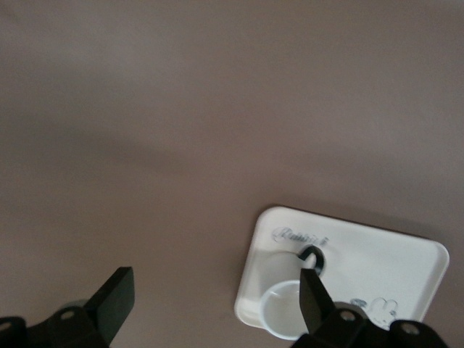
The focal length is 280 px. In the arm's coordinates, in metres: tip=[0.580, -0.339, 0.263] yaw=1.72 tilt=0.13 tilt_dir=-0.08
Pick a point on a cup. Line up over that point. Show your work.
Cup: pixel (283, 313)
Spot straight below the gripper: (232, 180)
Gap right in the picture ≈ 0.072 m
Gap up in the picture ≈ -0.188 m
Picture right, in the arm's axes = (cos(yaw), sin(yaw)) = (cos(1.72), sin(1.72)) = (-0.149, 0.989)
Picture up, in the arm's axes = (-sin(yaw), cos(yaw)) = (-0.989, -0.149)
Move = gap right × picture right + gap up × picture up = 0.072 × (-0.149, 0.989) + (-0.188) × (-0.989, -0.149) = (0.175, 0.099) m
Goal = tip + move = (0.580, -0.339) + (0.175, 0.099) = (0.755, -0.240) m
Length of the move = √(0.175² + 0.099²) = 0.201 m
Already lined up (within 0.02 m)? 0.201 ≥ 0.02, so no
